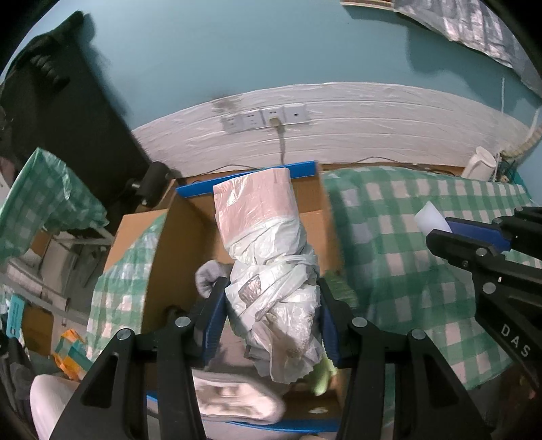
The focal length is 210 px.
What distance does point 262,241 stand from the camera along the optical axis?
101 mm

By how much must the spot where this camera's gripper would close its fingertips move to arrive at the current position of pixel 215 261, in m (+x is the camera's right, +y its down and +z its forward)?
(-0.078, 0.013, 0.162)

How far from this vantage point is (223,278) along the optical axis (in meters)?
0.111

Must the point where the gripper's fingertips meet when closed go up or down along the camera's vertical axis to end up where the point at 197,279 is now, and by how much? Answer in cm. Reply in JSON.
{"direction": "down", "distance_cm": 3.8}

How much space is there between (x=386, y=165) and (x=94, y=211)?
1185 millimetres

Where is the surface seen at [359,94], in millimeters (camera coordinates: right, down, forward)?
(317, -469, 570)

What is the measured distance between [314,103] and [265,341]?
0.767 meters

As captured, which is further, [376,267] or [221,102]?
[221,102]

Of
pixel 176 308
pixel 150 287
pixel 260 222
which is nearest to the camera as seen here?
pixel 260 222

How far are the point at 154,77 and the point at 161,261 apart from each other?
0.765 m

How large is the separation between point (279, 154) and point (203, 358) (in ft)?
2.926

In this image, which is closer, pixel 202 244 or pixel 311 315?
pixel 311 315

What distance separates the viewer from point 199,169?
99.8 centimetres

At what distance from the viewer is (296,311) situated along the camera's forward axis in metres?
0.083

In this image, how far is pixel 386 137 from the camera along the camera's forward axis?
69.5cm

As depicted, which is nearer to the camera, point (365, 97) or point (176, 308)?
point (176, 308)

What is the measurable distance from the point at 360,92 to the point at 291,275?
75.0cm

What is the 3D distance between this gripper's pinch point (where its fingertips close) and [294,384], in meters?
0.192

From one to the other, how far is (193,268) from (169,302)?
0.083 metres

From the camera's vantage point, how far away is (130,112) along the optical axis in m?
0.691

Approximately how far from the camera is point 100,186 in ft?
2.167

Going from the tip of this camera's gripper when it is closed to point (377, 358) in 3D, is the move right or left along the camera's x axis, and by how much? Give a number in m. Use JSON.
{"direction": "right", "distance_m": 0.037}

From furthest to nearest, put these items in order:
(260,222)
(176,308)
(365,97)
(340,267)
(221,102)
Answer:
(221,102) → (365,97) → (176,308) → (340,267) → (260,222)

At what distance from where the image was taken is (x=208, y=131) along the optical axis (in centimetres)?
79.5

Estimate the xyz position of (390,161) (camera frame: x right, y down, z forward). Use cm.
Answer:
(54.5, -30.3, 78.8)

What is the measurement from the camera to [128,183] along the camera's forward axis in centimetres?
82.2

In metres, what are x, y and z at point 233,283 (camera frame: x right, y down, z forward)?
(-0.018, 0.027, 0.099)
